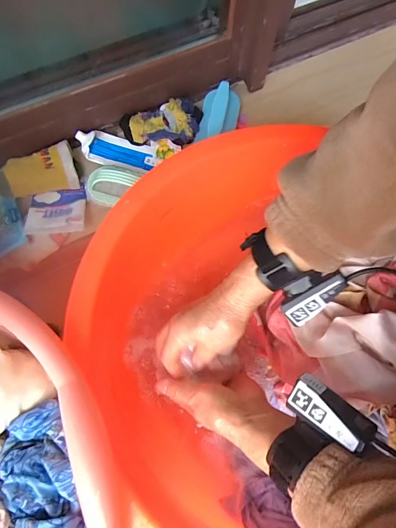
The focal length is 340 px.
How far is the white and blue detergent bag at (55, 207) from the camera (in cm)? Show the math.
Edge pixels: (27, 211), (85, 211)
Actual span ≈ 8.1 cm
Span in the image = 85 − 27 = 58 px
Distance = focal length × actual span / span in the image = 340 × 8.1 / 58 = 47.5 cm
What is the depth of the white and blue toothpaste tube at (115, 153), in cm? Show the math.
Edge pixels: (74, 137), (155, 162)
Actual span ≈ 12.6 cm
Span in the image = √((155 − 74)² + (162 − 137)²) = 85 px
Distance = focal length × actual span / span in the image = 340 × 12.6 / 85 = 50.4 cm
